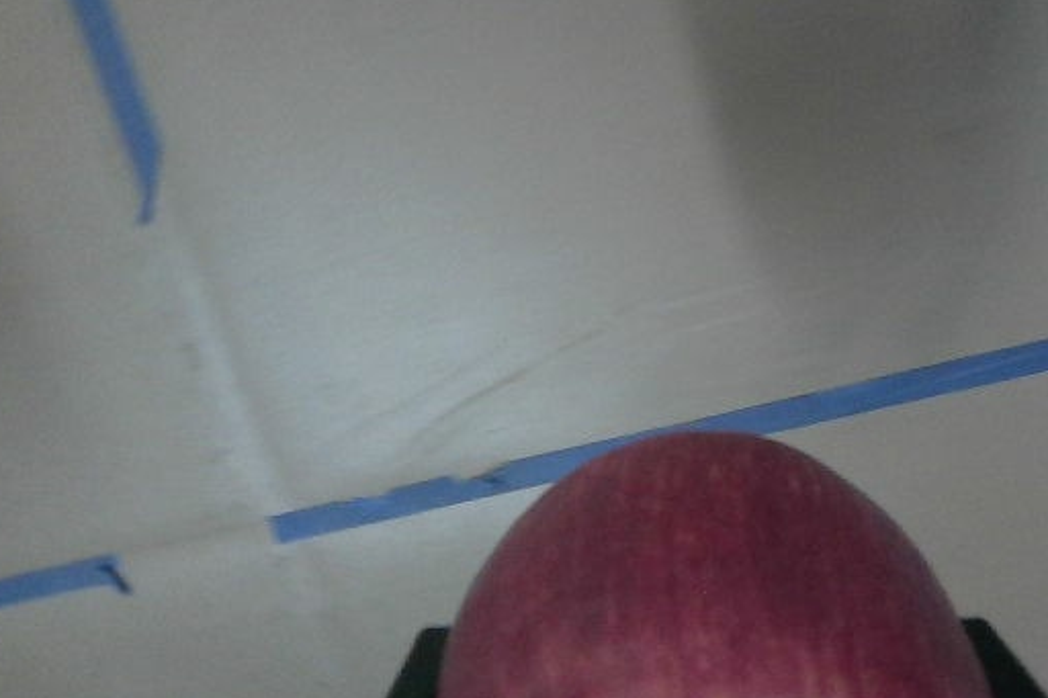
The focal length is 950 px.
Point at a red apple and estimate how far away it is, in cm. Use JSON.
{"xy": [703, 627], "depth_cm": 10.9}
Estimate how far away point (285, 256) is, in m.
0.262
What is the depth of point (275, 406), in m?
0.277
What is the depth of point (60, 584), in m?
0.297
